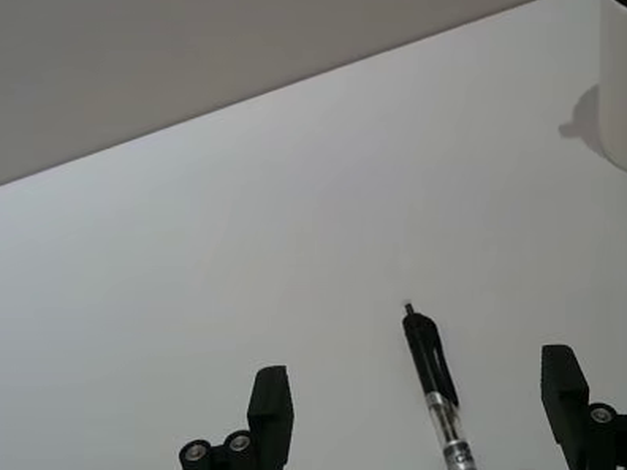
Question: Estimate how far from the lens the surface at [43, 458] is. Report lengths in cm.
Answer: 31.5cm

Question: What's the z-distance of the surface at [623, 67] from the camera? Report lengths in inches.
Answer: 11.5in

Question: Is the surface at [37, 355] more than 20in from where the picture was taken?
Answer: no

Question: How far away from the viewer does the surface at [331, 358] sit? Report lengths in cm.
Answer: 31.7cm

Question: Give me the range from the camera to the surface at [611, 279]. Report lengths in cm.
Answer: 30.9cm

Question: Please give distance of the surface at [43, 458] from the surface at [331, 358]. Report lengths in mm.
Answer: 139mm

